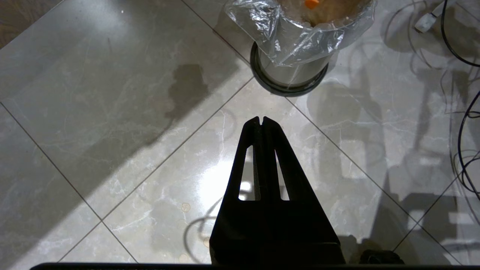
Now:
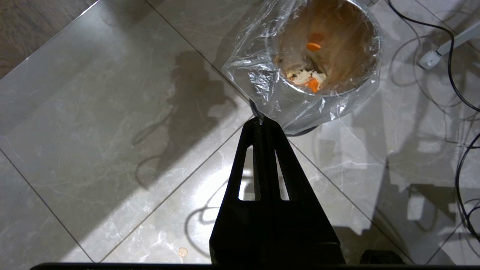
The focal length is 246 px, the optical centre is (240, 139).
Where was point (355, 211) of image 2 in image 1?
[353, 167]
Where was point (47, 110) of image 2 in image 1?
[52, 73]
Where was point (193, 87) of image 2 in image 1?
[195, 51]
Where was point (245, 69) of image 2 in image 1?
[246, 8]
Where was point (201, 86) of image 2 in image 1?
[202, 50]
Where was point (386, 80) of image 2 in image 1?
[382, 43]
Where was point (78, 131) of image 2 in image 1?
[83, 93]
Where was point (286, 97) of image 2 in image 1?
[286, 35]
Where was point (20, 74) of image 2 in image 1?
[26, 39]
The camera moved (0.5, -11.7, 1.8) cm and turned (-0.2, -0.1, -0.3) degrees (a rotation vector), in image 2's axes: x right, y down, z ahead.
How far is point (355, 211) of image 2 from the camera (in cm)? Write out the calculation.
Match in image 1: (353, 167)
Lens distortion: small
Corrected for the turn = (353, 167) rotated by (0.2, 0.1, 0.3) degrees = (353, 167)
Parallax in y = 167 - 211 = -44 px
Pixels from centre = 167 - 139 = 28 px
Depth = (focal length * move down - pixels from centre * move ahead) / parallax = (246 * (-11.7) - 28 * 1.8) / (-44) = (-2878.2 - 50.4) / (-44) = -2928.6 / (-44) = 66.6 cm
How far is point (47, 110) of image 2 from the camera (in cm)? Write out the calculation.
Match in image 1: (52, 73)
Lens distortion: small
Corrected for the turn = (52, 73) rotated by (0.2, 0.1, 0.3) degrees = (53, 71)
Parallax in y = 71 - 110 = -39 px
Pixels from centre = 71 - 139 = -68 px
Depth = (focal length * move down - pixels from centre * move ahead) / parallax = (246 * (-11.7) - (-68) * 1.8) / (-39) = (-2878.2 - (-122.4)) / (-39) = -2755.8 / (-39) = 70.7 cm
